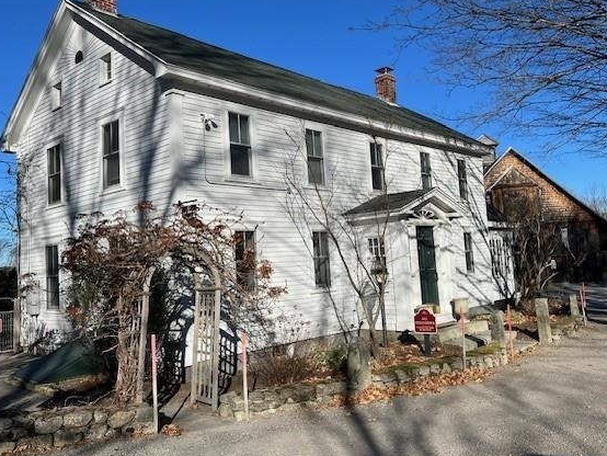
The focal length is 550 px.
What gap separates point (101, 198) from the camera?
13.0 m

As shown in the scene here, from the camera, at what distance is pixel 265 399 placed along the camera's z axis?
334 inches

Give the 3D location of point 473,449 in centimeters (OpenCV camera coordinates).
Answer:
(199, 259, 643)

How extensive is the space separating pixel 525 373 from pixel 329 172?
7.03m

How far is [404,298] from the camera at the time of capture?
14.4 metres

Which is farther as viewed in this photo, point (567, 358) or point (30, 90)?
point (30, 90)

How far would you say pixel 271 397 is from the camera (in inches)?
336

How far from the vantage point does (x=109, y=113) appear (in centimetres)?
1300

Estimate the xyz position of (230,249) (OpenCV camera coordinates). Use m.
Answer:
(-1.43, 0.42, 10.91)

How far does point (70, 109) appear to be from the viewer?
1452 cm

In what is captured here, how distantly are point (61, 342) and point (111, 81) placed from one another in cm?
665

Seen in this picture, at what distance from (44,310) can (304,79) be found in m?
11.3

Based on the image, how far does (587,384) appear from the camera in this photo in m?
9.35

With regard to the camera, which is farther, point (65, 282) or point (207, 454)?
point (65, 282)

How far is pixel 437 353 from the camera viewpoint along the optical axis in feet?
38.5

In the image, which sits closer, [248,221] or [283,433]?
[283,433]

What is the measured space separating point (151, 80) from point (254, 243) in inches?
164

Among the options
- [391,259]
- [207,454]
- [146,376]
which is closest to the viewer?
[207,454]

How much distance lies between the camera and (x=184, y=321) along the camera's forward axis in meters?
10.9

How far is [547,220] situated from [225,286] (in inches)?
1011

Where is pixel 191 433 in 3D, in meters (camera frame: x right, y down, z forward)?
(-1.54, 2.82, 7.67)

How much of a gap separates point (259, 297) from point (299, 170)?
3653mm

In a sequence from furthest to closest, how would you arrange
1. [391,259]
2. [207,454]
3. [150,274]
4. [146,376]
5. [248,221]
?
1. [391,259]
2. [248,221]
3. [146,376]
4. [150,274]
5. [207,454]
